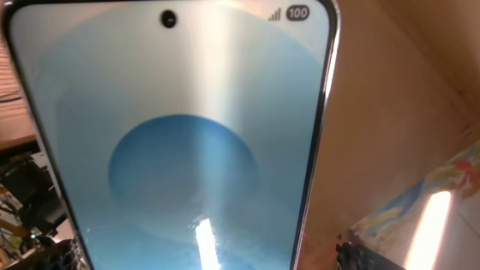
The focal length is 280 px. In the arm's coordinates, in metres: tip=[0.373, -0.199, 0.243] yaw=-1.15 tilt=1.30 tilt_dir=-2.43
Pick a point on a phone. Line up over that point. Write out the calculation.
Phone: pixel (176, 87)
Going straight down, the gripper lands at: (212, 253)
Offset right in the picture ≈ 0.031 m (as if seen from straight overhead; perspective puts the point's pixel left of the landing spot)
Offset up in the picture ≈ 0.027 m
Picture right, in the arm's axes = (cos(yaw), sin(yaw)) = (cos(-1.15), sin(-1.15)) = (0.408, -0.913)
Picture up, in the arm's axes = (-sin(yaw), cos(yaw)) = (0.913, 0.408)
Move = offset right × picture right + offset up × picture up = 0.031 × (0.408, -0.913) + 0.027 × (0.913, 0.408) = (0.037, -0.017) m
Target = tip + move = (0.373, -0.199) + (0.037, -0.017) = (0.410, -0.216) m
Length of the move = √(0.037² + (-0.017)²) = 0.041 m
Already lined up (within 0.02 m)? 0.041 ≥ 0.02, so no
